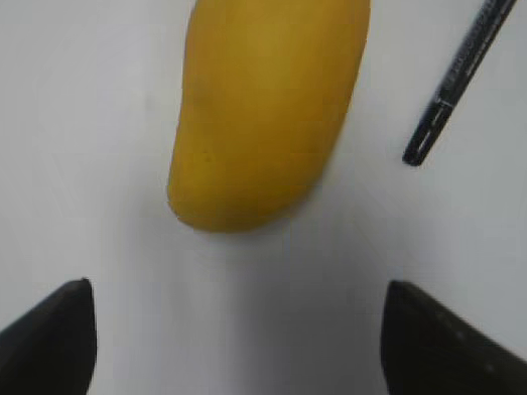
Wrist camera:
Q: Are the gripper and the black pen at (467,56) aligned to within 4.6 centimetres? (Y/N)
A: N
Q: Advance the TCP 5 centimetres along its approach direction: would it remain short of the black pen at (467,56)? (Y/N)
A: Y
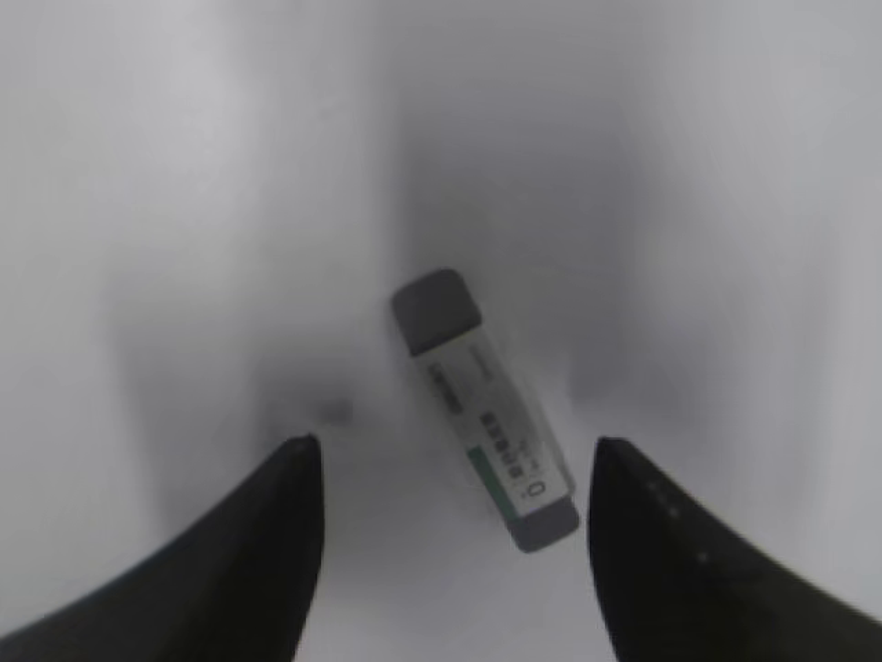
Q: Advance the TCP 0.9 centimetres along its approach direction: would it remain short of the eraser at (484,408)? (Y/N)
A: Y
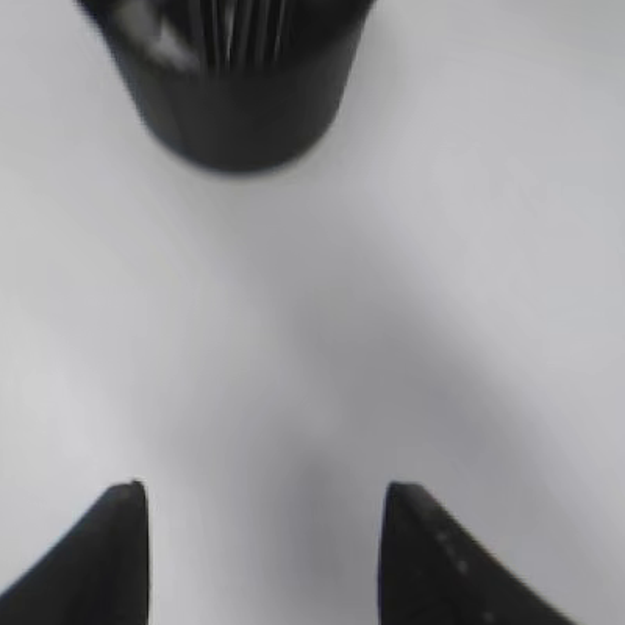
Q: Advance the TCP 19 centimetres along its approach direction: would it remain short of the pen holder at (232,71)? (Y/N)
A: N
